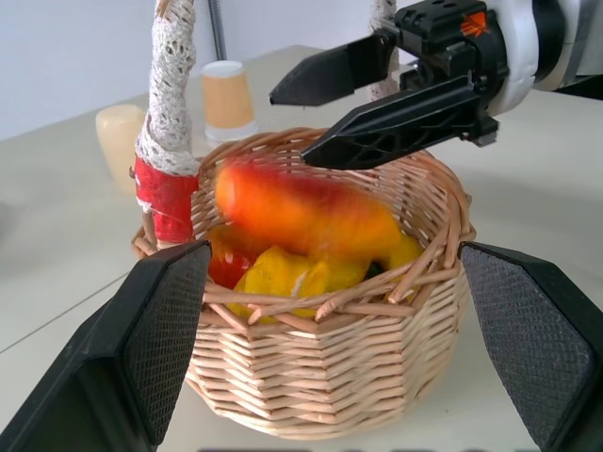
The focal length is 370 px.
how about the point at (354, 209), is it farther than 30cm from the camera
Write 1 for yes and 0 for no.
0
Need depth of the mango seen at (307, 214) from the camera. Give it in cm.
21.6cm.
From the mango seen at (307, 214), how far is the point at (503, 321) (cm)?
Close to 14.3cm.
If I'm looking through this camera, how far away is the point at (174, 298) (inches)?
The depth is 3.0in.
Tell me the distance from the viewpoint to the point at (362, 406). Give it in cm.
Close to 18.9cm.
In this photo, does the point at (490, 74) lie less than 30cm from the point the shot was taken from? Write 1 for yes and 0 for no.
1
